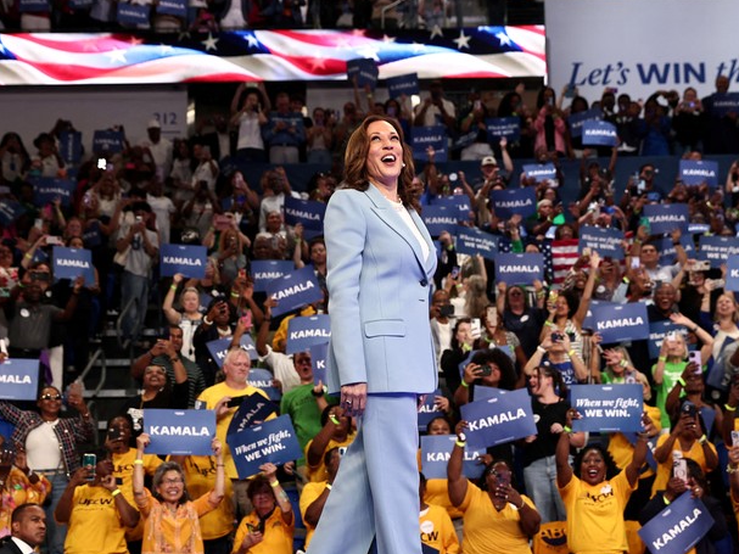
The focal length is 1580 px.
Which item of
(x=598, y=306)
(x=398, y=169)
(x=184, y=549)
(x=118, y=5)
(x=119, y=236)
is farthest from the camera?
(x=118, y=5)

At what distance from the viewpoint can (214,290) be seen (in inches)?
515

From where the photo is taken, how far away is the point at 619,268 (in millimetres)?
12434

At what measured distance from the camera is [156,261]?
14.3 m

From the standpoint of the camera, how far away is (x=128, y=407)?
1295cm

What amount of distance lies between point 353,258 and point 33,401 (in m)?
6.84

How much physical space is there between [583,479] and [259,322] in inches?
144

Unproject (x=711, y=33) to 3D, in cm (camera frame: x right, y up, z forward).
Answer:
(448, 319, 2064)

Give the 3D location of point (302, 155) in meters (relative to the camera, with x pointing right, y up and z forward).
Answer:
(-0.76, 1.38, 18.01)

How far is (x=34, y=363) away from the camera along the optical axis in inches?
406

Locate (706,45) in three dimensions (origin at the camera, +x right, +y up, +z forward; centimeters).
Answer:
(442, 303, 2065)

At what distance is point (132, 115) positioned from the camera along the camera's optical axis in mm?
21401

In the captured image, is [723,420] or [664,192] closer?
[723,420]

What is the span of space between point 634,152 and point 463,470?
29.8 ft

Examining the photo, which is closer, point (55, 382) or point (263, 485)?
point (263, 485)

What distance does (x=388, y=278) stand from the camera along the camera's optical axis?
15.8 ft

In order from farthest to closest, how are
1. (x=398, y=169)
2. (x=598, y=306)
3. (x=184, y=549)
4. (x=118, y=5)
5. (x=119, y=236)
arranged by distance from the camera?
(x=118, y=5) → (x=119, y=236) → (x=598, y=306) → (x=184, y=549) → (x=398, y=169)

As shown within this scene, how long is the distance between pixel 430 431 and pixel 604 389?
1078mm

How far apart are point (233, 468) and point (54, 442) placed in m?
1.18

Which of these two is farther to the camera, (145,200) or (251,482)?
(145,200)

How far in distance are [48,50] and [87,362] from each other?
748 cm

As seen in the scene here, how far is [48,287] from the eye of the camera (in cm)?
1276

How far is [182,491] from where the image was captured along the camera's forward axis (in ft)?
29.5
